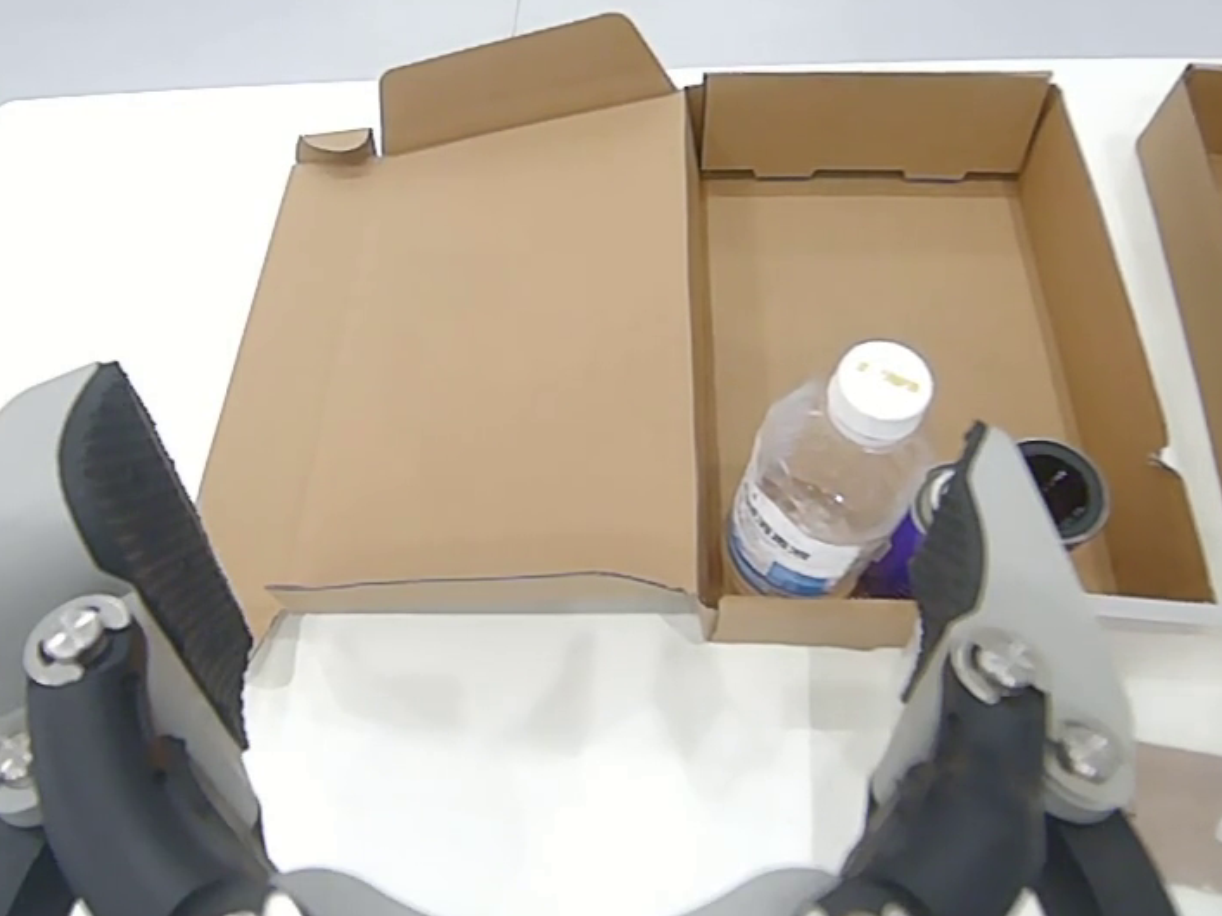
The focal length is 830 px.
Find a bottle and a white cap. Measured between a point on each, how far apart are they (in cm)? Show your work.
Bottle: at (837, 465), depth ≈ 28.8 cm
White cap: at (884, 382), depth ≈ 26.2 cm
Gap across the image ≈ 2.9 cm
Depth gap = 28.8 - 26.2 = 2.6 cm
Total distance = sqrt(gap across the image^2 + depth gap^2) = sqrt(2.9^2 + 2.6^2) = 3.9 cm
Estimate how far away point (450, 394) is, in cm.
44.1
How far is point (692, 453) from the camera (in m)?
0.38
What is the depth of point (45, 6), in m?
2.03
